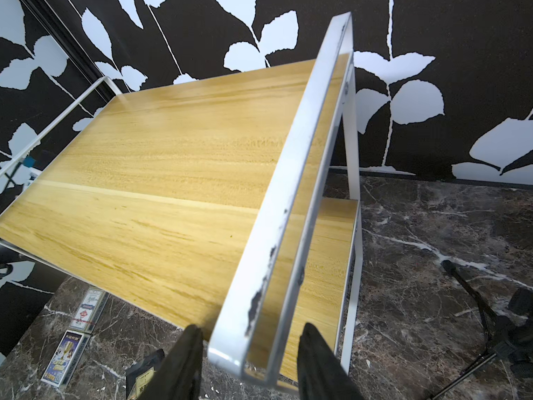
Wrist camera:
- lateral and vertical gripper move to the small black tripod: 271mm right / 143mm down.
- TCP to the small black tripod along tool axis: 89mm.
